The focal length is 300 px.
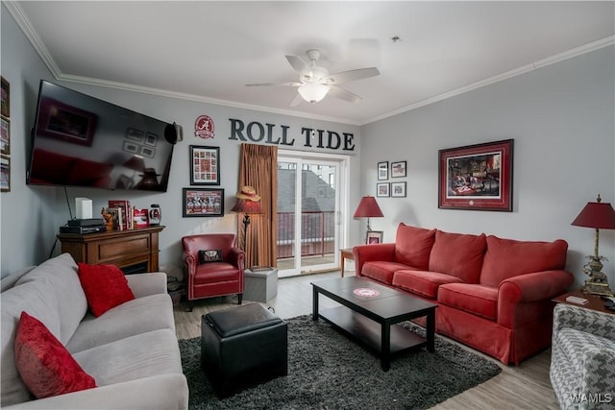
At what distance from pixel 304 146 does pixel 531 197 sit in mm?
3165

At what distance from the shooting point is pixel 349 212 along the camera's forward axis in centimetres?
554

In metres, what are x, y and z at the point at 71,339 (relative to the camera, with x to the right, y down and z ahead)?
(-1.45, 0.83, 1.88)

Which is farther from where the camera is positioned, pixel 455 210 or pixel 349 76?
pixel 455 210

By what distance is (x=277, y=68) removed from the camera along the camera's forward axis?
3.22 metres

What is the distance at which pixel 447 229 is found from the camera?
4.05 metres

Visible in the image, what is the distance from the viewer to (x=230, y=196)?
4.50m

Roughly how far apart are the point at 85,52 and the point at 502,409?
4433mm

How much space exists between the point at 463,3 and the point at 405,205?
2.96 m

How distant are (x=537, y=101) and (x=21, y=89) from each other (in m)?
4.70

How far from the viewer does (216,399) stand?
6.37 feet

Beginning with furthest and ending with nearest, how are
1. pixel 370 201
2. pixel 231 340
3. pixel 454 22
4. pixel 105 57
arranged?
1. pixel 370 201
2. pixel 105 57
3. pixel 454 22
4. pixel 231 340

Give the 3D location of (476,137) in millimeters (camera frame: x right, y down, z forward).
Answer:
(2050, -818, 3703)

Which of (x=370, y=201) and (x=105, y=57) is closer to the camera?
(x=105, y=57)

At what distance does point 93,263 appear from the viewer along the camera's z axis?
9.40ft

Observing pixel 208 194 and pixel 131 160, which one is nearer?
pixel 131 160

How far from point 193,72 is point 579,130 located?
3.91 m

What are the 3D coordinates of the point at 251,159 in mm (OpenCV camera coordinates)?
(-843, -678, 4570)

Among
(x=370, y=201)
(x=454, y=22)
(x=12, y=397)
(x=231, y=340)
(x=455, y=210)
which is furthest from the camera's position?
(x=370, y=201)

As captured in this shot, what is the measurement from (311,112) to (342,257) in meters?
2.38

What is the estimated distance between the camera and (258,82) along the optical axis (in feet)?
12.0

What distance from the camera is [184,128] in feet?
13.6

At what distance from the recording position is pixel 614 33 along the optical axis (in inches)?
98.8
